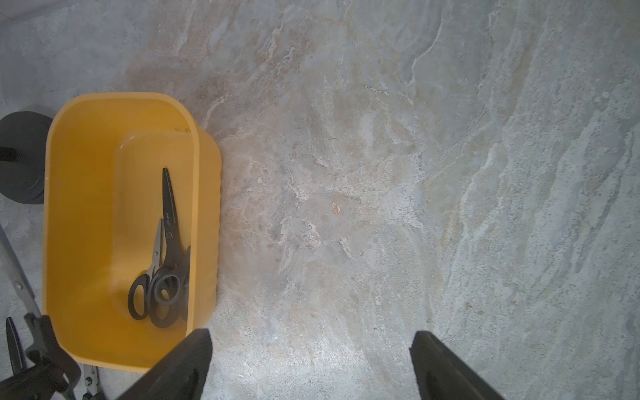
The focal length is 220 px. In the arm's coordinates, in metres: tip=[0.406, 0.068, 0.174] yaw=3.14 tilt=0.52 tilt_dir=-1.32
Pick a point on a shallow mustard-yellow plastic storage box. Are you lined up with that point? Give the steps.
Shallow mustard-yellow plastic storage box: at (116, 135)
Going straight down, the gripper lands at: (332, 266)
Error right in the image ≈ -0.258 m
Error up in the image ≈ 0.145 m
Image right, in the arm's axes = (cos(yaw), sin(yaw)) = (cos(3.14), sin(3.14)) = (-1.000, 0.002)
Image up, in the arm's axes = (-sin(yaw), cos(yaw)) = (-0.002, -1.000)
Move = error right × image right + error up × image up = -0.258 × (-1.000, 0.002) + 0.145 × (-0.002, -1.000) = (0.258, -0.146) m
Goal = tip + move = (0.406, 0.068) + (0.258, -0.146) = (0.664, -0.078) m
Length of the move = √(0.258² + (-0.146)²) = 0.296 m
Lined up (within 0.02 m)? 0.296 ≥ 0.02, so no
